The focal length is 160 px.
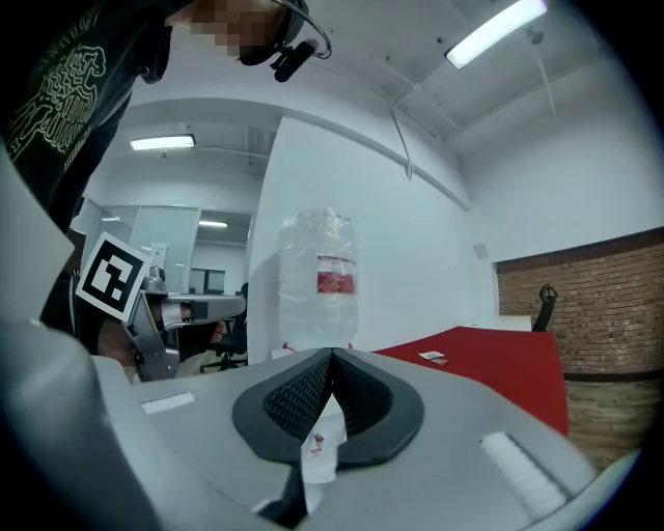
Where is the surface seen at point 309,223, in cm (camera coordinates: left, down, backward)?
(6.3, -11.8, -42.0)

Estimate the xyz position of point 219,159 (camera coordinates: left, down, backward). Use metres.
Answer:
(1.935, -1.835, -2.026)

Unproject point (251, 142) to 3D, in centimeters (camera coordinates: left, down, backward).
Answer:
(113.5, -173.7, -171.7)

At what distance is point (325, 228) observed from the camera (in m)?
0.422

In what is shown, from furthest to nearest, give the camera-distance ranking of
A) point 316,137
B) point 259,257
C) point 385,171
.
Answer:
point 385,171 → point 316,137 → point 259,257

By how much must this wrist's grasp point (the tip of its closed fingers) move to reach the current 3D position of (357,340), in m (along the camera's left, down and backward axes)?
(-0.126, 0.307, -0.607)

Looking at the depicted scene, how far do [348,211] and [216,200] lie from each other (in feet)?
7.816

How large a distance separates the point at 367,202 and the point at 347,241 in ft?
1.724

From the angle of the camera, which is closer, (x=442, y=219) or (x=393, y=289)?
(x=393, y=289)

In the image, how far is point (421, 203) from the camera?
3.575 feet

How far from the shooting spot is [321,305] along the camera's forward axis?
389mm

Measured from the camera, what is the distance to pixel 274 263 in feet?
1.988

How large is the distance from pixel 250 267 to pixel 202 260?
197.12 inches

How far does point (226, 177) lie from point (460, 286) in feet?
11.311

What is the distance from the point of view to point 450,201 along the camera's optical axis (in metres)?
1.362

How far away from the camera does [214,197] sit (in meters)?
2.007

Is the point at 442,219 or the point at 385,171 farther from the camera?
the point at 442,219

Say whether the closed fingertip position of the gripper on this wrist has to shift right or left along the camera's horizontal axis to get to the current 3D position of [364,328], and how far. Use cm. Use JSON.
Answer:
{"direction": "right", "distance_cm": 16.5}

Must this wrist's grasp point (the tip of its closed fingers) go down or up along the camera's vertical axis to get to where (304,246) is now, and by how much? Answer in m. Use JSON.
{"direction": "up", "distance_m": 0.107}

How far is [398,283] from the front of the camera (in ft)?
2.839

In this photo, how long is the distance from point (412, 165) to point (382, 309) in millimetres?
1139

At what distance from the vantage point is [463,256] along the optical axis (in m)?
1.296

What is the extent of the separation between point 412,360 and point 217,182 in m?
3.190

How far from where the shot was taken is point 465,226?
143.5 centimetres

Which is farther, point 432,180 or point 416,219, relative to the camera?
point 432,180

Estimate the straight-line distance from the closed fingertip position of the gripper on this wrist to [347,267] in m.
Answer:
0.330

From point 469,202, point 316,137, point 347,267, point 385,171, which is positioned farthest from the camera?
point 469,202
